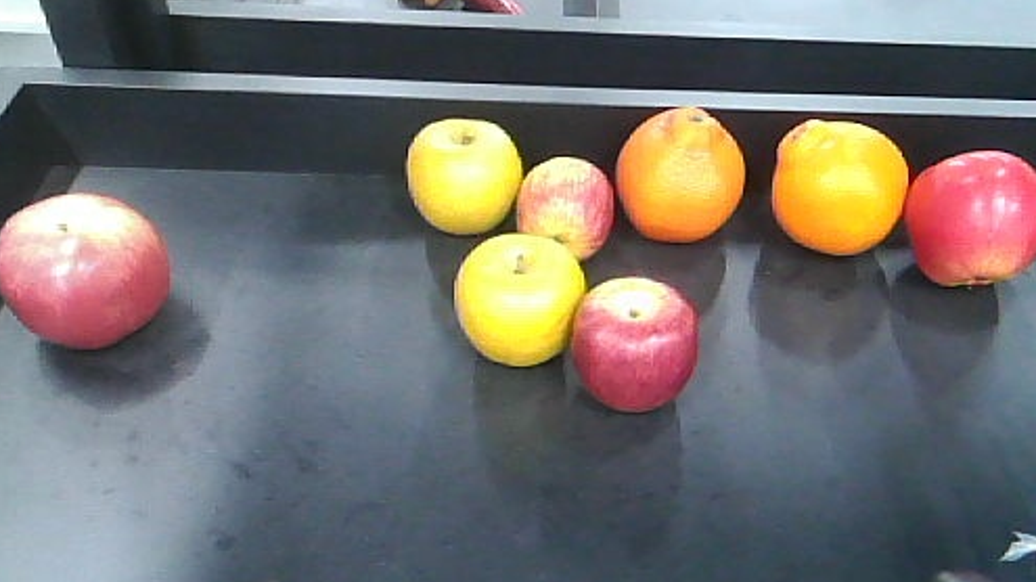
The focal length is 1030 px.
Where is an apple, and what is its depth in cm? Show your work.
Position in the image: (80, 260)
Edges: (82, 193), (82, 348)
Span in pixels = 348 - 193 = 155 px
Actual span ≈ 9.1 cm
Depth = focal length * actual span / span in pixels = 1030 * 9.1 / 155 = 60.5 cm
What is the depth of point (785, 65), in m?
0.84
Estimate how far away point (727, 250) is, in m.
0.75
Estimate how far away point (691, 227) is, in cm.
72.2
